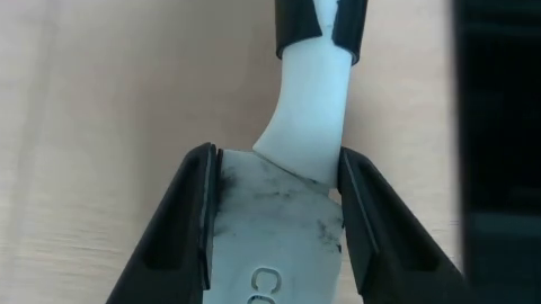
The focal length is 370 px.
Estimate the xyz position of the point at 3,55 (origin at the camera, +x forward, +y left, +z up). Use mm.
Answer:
(193, 146, 53)

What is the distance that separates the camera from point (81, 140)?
7.96 inches

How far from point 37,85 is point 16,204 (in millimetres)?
67

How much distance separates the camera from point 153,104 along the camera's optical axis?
201 millimetres

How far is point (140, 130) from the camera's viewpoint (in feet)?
0.67

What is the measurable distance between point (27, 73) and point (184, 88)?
0.09 m

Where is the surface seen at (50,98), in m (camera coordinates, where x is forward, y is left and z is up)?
(0.199, 0.123, 0.030)

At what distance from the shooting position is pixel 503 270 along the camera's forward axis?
0.644 ft

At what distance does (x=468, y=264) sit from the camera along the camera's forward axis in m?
0.20

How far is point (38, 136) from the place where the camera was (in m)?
0.20

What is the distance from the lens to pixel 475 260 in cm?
19.9

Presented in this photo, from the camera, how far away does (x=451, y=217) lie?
0.20 m

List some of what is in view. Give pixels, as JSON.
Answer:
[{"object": "knife blade", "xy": [274, 237]}]

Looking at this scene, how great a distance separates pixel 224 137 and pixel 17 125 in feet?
0.38

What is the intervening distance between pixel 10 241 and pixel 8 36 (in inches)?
4.38
